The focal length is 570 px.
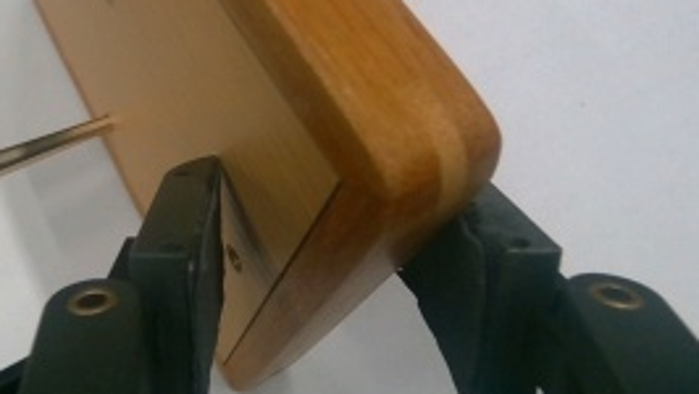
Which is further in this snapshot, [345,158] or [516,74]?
[516,74]

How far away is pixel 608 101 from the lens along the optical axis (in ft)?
0.750

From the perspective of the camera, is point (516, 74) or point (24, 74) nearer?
point (24, 74)

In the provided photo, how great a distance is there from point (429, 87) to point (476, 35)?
17.2cm

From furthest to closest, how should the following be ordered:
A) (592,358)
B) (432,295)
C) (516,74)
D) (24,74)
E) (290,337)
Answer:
(516,74), (24,74), (290,337), (432,295), (592,358)

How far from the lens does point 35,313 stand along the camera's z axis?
0.164 metres

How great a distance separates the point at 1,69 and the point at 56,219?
0.213 feet

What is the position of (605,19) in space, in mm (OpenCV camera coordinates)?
(103, -73, 244)

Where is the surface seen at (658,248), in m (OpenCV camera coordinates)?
(0.102, 0.017, 0.209)

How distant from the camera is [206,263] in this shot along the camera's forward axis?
7.7 cm

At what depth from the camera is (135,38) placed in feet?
0.376

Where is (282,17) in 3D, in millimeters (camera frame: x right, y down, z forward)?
(-8, -22, 69)

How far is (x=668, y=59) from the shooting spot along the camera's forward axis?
241 mm

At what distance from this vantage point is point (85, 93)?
7.24 inches

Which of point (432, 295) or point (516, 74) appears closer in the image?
point (432, 295)

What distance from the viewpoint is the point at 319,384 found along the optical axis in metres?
0.173

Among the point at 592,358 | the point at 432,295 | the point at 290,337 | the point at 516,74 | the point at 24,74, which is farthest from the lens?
the point at 516,74

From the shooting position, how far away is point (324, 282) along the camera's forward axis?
86 millimetres

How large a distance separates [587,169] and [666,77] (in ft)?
0.187

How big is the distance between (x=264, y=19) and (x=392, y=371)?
13.3cm

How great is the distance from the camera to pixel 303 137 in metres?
0.072
